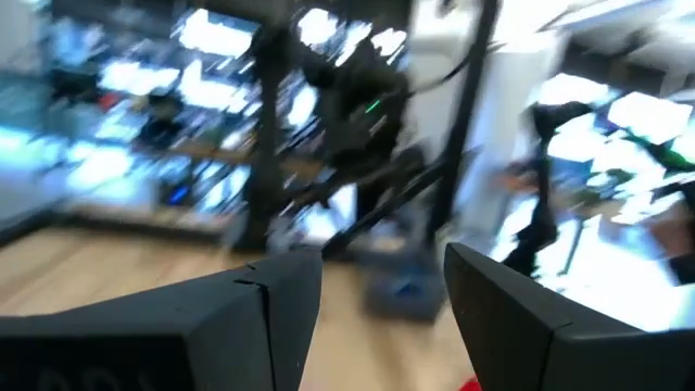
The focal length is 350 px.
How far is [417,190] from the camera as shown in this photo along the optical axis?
2.347ft

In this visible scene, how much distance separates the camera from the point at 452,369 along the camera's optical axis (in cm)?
45.9

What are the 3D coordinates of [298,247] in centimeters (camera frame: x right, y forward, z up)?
(-11.0, 73.0, -10.0)

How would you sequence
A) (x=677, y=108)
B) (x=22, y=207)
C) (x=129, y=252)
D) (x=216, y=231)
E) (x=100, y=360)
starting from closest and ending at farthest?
(x=100, y=360)
(x=129, y=252)
(x=216, y=231)
(x=22, y=207)
(x=677, y=108)

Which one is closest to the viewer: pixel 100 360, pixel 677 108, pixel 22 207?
pixel 100 360

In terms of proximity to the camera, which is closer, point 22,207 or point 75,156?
point 22,207

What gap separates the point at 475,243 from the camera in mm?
4088

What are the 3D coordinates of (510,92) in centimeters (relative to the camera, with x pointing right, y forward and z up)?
(174.8, 382.7, 116.1)

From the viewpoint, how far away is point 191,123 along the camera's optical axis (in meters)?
3.514

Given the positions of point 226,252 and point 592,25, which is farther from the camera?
point 592,25

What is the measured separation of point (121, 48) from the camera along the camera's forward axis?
349.4cm

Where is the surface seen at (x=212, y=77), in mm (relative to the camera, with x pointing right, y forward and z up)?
(-1437, 3622, 1255)

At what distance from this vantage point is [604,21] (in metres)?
3.588

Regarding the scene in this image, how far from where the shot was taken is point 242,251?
0.672 metres

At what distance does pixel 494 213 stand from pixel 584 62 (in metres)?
1.838

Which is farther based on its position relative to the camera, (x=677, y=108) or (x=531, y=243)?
(x=677, y=108)

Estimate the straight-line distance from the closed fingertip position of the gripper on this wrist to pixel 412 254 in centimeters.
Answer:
61.7

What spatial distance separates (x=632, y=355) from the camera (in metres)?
0.043

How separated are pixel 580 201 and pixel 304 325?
370.8cm

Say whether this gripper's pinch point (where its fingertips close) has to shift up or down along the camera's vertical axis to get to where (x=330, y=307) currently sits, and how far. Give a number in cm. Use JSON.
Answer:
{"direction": "down", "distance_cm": 15.3}

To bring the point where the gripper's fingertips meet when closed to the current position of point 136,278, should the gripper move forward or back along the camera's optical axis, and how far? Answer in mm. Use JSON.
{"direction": "forward", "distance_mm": 417}

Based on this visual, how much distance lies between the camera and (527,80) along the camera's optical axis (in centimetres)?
379.1

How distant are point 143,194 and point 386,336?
133.62 inches

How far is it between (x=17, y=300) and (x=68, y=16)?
167.49 inches

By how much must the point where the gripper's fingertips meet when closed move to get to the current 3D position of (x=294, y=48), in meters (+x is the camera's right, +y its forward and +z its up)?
(-0.101, 0.459, 0.263)

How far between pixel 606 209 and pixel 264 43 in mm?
3479

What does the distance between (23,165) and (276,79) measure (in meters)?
3.996
